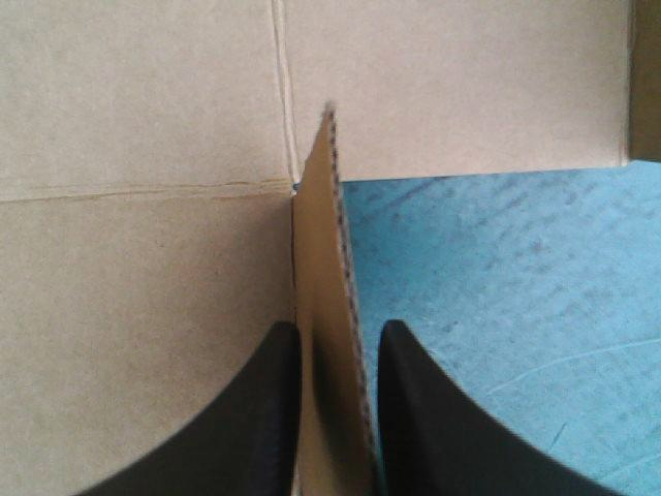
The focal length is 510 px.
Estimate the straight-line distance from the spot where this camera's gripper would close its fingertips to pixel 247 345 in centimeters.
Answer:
5.1

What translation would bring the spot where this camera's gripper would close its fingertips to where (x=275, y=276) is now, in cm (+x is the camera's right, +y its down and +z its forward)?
(-1.9, -1.5, 4.3)

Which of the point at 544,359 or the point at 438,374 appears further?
the point at 544,359

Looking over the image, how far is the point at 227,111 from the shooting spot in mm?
162

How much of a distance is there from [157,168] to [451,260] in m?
0.101

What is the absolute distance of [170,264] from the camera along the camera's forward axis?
165 mm

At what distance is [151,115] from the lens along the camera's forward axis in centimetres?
16.2

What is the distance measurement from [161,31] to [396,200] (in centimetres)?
9.0

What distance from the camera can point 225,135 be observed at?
0.535ft

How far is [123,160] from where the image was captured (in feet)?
0.540

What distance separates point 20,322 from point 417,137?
0.140 meters

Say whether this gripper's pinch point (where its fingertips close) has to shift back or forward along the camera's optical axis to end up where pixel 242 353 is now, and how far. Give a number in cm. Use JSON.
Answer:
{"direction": "forward", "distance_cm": 4.2}

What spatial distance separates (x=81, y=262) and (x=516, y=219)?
14.1cm

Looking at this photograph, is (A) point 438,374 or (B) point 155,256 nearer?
(A) point 438,374

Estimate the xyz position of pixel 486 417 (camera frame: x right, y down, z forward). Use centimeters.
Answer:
(2.4, 3.0, 7.9)

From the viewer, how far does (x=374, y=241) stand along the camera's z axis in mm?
169

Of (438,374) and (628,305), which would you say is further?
(628,305)

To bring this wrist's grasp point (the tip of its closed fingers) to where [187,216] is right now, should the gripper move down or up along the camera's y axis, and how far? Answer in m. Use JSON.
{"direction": "up", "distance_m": 0.035}

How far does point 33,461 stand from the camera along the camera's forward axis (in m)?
0.163

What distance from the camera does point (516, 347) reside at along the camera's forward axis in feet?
0.570

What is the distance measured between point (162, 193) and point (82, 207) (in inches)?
1.03

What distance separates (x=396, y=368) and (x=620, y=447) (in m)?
0.132

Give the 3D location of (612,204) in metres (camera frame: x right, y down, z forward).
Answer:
(0.091, -0.006, 0.166)

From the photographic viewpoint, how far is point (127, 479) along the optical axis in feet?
0.204

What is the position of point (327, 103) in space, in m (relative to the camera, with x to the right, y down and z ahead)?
(0.000, -0.038, 0.159)
